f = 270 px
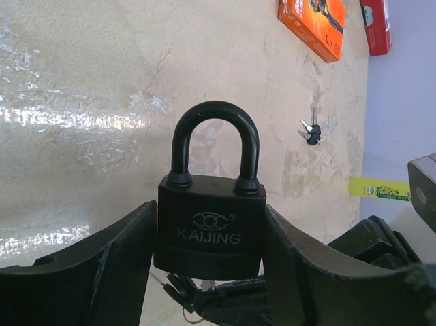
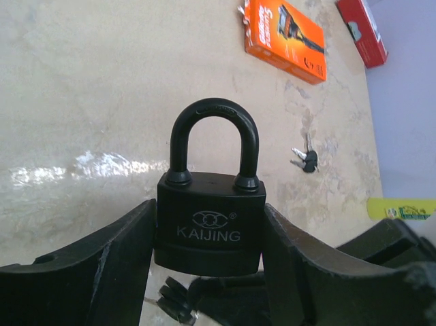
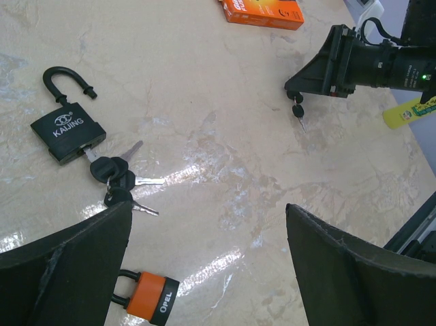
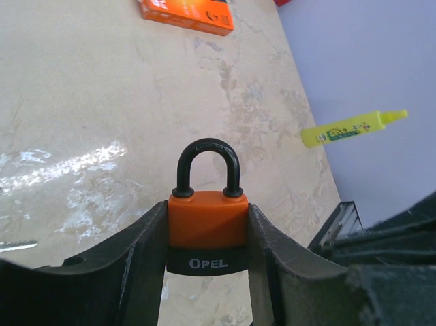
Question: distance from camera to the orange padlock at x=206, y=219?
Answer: Around 133 mm.

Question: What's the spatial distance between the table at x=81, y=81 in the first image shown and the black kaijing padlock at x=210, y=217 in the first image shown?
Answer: Around 158 mm.

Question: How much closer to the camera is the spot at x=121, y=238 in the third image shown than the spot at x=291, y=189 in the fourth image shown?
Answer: 433 mm.

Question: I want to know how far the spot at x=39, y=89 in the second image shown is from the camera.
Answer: Around 213 mm.

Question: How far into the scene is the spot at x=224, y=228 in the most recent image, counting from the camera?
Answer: Around 135 mm.

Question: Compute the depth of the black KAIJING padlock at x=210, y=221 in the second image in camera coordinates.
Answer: Around 122 mm.

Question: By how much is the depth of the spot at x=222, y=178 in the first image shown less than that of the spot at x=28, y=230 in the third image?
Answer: 114 mm.

